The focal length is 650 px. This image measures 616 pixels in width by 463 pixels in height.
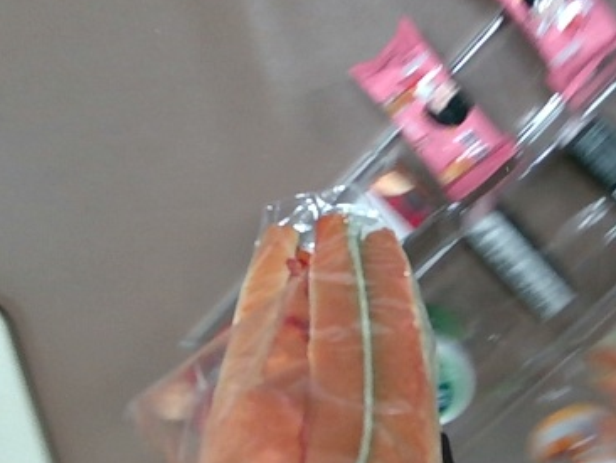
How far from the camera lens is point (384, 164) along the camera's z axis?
20.24 inches

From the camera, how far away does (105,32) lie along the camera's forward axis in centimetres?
54.7

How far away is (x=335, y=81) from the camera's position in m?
0.52

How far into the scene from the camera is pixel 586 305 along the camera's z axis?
1.649 feet

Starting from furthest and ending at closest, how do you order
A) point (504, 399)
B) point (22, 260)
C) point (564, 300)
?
1. point (22, 260)
2. point (504, 399)
3. point (564, 300)

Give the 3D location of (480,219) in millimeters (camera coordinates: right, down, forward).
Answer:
(102, -7, 376)

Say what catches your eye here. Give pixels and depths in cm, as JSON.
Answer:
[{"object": "sandwich", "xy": [335, 389], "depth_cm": 13.5}]

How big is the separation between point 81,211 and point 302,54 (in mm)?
233

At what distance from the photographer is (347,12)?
0.51m

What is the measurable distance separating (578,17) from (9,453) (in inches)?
24.13

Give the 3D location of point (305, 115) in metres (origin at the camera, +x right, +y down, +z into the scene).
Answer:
(-0.001, -0.093, 0.527)

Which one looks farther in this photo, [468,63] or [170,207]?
[170,207]

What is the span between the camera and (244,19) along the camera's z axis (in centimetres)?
52.4

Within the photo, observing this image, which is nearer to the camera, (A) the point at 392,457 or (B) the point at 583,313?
(A) the point at 392,457

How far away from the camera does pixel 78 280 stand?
592 mm

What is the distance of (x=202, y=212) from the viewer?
0.56 m

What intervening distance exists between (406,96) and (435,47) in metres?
0.08

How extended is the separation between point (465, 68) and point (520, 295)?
0.665ft
